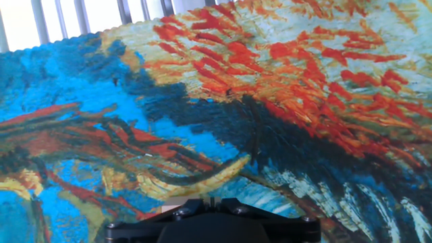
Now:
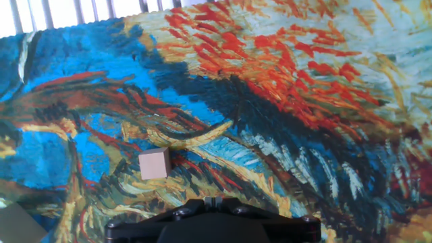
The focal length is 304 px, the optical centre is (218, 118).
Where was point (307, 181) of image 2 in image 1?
[358, 227]
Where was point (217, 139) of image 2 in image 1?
[232, 181]
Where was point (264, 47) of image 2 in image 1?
[283, 57]
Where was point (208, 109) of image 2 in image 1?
[216, 141]
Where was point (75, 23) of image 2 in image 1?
[38, 44]
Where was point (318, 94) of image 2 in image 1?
[358, 112]
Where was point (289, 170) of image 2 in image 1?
[333, 215]
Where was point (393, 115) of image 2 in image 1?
out of view
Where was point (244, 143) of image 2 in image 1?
[269, 183]
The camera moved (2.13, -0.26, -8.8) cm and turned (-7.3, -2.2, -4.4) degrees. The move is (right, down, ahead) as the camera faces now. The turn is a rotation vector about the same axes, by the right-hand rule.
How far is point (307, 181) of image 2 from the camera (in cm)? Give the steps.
Match in image 1: (358, 227)
Lens distortion: small
With the camera's turn undone = (358, 227) rotated by (7.3, 2.2, 4.4) degrees = (359, 197)
Shift in x = 359 - 307 = 52 px
Pixels from centre = 359 - 218 = 141 px
Depth = (focal length · move right - pixels from centre · move ahead) / shift = (304 · 2.13 - 141 · (-8.8)) / 52 = (647.52 - (-1240.8)) / 52 = 1888.32 / 52 = 36.3 cm
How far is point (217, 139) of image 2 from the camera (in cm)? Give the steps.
Match in image 1: (232, 181)
Lens distortion: small
With the camera's turn undone = (232, 181) rotated by (7.3, 2.2, 4.4) degrees = (240, 143)
Shift in x = 240 - 217 = 23 px
Pixels from centre = 240 - 218 = 22 px
Depth = (focal length · move right - pixels from centre · move ahead) / shift = (304 · 2.13 - 22 · (-8.8)) / 23 = (647.52 - (-193.6)) / 23 = 841.12 / 23 = 36.6 cm
